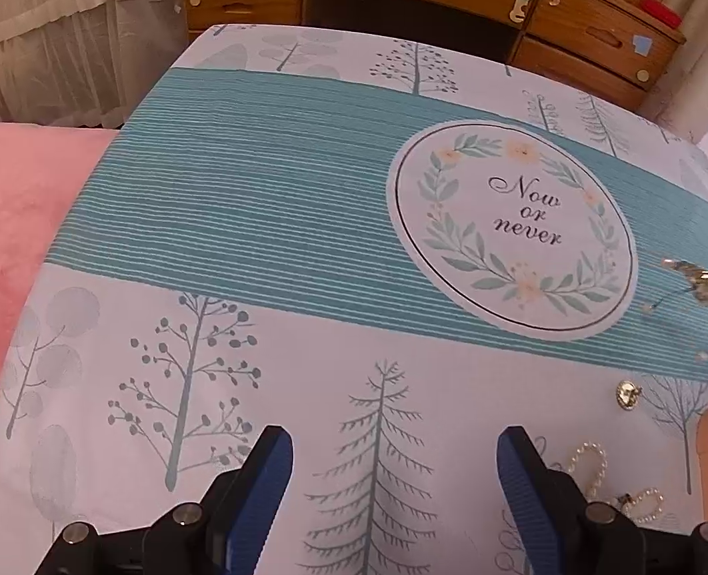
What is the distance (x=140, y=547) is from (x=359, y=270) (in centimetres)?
19.3

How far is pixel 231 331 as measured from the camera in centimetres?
21.6

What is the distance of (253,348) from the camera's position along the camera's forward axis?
0.694 ft

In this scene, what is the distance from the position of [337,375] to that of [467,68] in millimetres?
351

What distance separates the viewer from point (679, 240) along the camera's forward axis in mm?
291

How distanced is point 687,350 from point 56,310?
1.463 ft

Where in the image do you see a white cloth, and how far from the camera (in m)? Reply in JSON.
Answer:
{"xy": [341, 369], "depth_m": 0.210}

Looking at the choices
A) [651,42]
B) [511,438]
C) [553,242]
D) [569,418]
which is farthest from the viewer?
[651,42]

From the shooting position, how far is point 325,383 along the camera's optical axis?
20.6cm

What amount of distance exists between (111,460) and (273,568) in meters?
0.100

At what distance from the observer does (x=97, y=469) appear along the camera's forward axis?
0.557ft

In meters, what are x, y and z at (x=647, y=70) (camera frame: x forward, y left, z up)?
(0.663, -0.650, 0.525)

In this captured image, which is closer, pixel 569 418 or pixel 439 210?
pixel 569 418

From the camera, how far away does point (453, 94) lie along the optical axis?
1.136 feet

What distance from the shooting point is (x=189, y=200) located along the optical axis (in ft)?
0.847

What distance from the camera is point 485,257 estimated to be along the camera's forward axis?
25.3 cm

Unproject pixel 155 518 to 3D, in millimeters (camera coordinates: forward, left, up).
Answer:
(162, 102, -111)

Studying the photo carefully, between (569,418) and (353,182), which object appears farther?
(353,182)
